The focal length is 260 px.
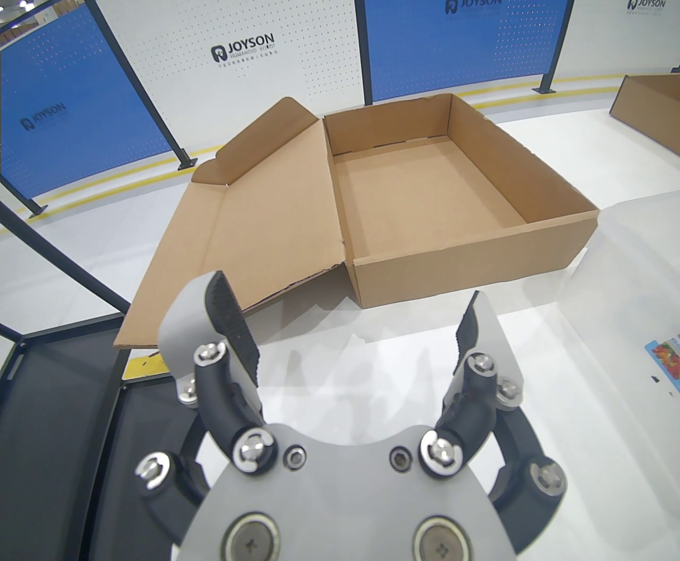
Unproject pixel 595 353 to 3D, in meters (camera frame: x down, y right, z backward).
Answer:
(0.057, 0.199, -0.187)

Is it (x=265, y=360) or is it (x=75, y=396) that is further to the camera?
(x=75, y=396)

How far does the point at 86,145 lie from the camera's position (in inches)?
65.27

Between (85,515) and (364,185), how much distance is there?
67.4 cm

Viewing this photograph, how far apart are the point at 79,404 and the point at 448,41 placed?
8.426 ft

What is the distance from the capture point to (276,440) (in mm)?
62

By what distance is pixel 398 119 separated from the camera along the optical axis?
417mm

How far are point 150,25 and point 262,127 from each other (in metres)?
1.717

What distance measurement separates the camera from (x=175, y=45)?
1343 mm

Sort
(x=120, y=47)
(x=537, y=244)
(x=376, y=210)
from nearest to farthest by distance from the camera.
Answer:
(x=537, y=244) → (x=376, y=210) → (x=120, y=47)

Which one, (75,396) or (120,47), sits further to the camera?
(120,47)

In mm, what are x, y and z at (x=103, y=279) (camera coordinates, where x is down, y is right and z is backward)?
(-9, -1300, -1307)

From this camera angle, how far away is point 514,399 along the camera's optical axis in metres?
0.077

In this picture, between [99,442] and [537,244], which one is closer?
[537,244]

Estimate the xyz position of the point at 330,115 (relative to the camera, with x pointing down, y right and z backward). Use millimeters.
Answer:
(-268, -21, -402)

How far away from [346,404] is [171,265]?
27.9cm

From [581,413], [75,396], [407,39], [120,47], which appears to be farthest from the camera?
[407,39]

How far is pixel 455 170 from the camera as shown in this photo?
1.165 ft

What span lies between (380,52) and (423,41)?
1.010 feet

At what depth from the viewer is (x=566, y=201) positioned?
22.8 cm

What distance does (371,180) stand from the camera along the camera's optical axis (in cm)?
37.6

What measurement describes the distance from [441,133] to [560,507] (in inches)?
19.28

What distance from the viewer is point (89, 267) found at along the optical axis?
4.573 feet
